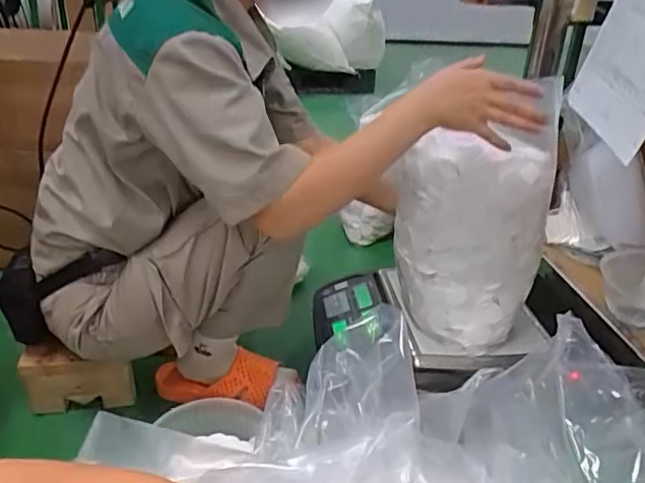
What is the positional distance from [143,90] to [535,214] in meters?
0.55

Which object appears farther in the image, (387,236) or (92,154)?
(387,236)

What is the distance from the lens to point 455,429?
26.55 inches

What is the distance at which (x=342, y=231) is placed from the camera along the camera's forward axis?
1.52 meters

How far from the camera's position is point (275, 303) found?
89.2 centimetres

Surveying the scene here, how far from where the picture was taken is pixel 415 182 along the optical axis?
83.5cm

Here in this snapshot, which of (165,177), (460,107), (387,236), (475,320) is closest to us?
(460,107)

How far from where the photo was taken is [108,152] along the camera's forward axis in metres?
0.78

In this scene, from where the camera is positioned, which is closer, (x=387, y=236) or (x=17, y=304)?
(x=17, y=304)

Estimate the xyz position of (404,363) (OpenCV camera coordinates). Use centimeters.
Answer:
(8.6, 12.9, 59.6)

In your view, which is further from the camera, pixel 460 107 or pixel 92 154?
pixel 92 154

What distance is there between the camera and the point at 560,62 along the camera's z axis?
114.3cm

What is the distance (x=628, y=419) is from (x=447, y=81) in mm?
428

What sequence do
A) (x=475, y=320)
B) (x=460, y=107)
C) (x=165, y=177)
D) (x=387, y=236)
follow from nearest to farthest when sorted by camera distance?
(x=460, y=107) < (x=165, y=177) < (x=475, y=320) < (x=387, y=236)

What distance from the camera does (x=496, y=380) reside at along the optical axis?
72.1 centimetres

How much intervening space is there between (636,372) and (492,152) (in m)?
0.34

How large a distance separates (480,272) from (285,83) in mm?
486

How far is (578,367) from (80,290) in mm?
662

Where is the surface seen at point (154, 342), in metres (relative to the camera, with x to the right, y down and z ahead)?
(-0.252, 0.152, 0.852)

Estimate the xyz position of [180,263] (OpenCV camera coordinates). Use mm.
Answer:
(-197, 30, 785)

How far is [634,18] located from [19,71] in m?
1.05

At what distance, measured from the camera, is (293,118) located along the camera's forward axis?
971 millimetres

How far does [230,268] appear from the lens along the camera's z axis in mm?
760
